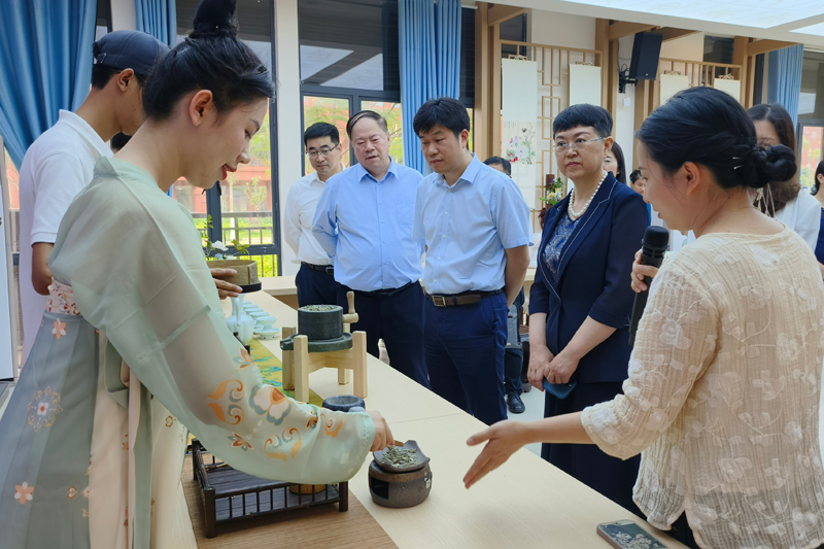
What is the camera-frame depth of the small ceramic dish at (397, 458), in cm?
127.1
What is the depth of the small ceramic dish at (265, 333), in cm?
266.4
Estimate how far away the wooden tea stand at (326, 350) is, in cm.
192.7
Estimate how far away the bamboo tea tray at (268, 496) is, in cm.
119.6
